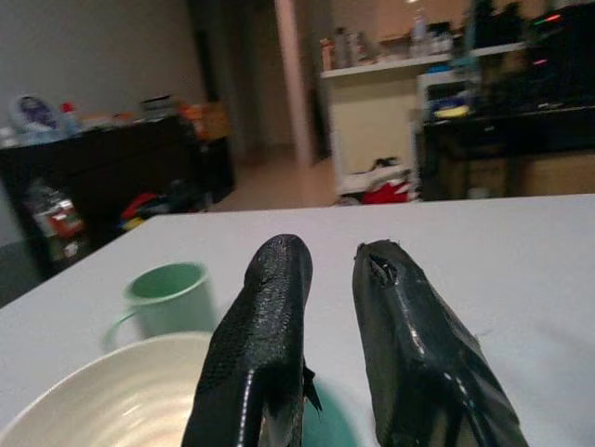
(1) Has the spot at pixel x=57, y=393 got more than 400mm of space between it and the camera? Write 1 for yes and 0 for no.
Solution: 0
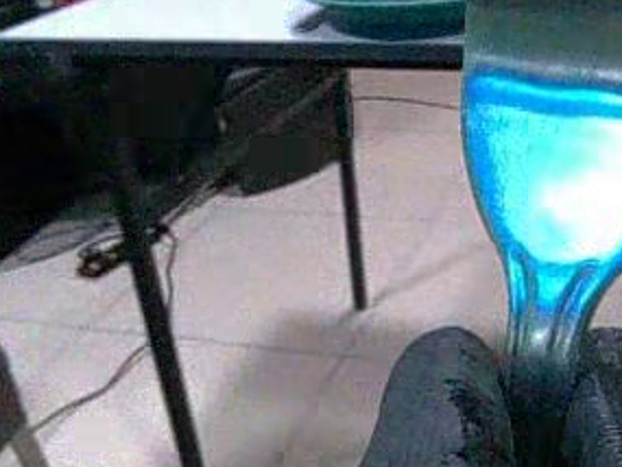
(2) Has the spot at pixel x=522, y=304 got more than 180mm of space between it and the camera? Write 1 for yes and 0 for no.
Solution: 0
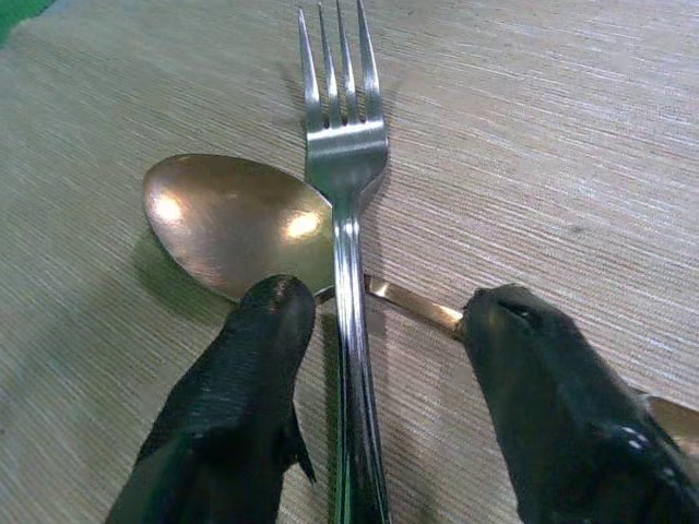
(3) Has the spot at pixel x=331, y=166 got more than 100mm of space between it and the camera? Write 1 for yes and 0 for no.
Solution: 1
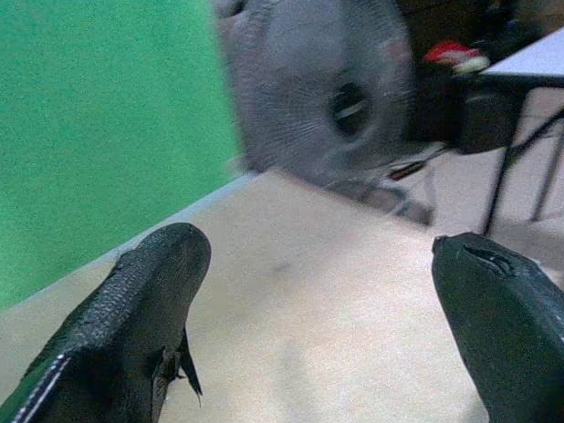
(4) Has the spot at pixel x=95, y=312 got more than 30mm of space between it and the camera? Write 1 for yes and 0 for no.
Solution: 1
